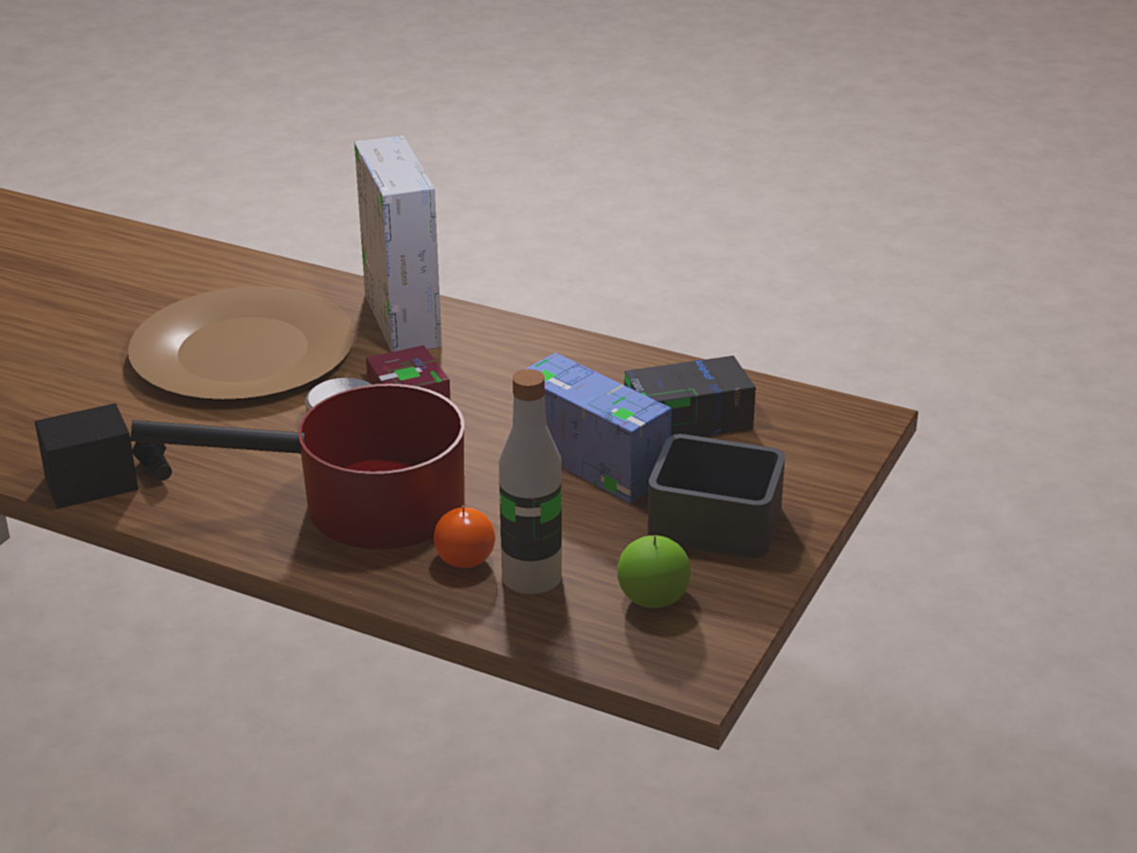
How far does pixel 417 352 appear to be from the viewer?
2150mm

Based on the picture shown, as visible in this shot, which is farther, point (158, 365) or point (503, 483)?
point (158, 365)

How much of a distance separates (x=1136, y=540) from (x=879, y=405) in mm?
1079

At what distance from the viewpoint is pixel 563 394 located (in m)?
1.950

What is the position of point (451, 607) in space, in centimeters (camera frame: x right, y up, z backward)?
(-11.4, -17.7, -179.1)

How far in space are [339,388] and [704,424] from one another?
1.349 feet

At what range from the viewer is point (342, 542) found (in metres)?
1.879

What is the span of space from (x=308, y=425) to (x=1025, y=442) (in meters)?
1.709

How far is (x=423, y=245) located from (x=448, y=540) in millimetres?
458

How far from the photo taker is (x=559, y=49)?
4.823m

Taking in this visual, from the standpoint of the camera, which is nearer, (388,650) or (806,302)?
(388,650)

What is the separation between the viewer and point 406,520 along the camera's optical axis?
185.7 centimetres

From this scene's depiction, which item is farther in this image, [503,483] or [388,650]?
[388,650]

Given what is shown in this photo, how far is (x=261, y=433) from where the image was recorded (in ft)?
6.130

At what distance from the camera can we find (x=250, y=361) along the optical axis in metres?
2.179

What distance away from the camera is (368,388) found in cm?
195.7

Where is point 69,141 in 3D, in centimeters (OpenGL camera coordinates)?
(-117.5, 67.1, -433.5)
